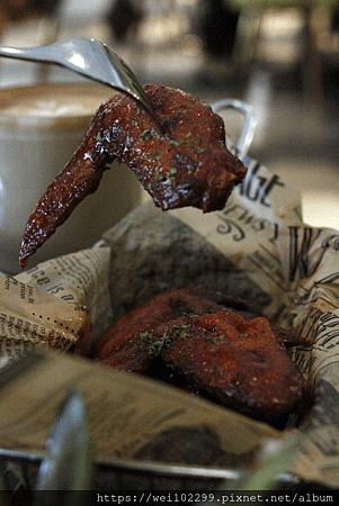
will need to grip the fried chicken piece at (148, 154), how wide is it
Approx. 5.5cm
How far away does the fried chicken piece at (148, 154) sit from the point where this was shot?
Approx. 36.5cm
